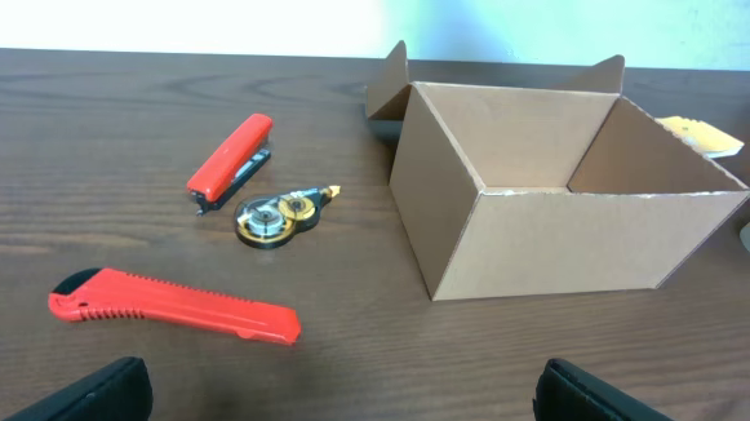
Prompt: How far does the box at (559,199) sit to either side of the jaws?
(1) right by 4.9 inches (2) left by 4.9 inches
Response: 1

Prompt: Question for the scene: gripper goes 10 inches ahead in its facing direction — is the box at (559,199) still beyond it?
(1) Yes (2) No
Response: 2

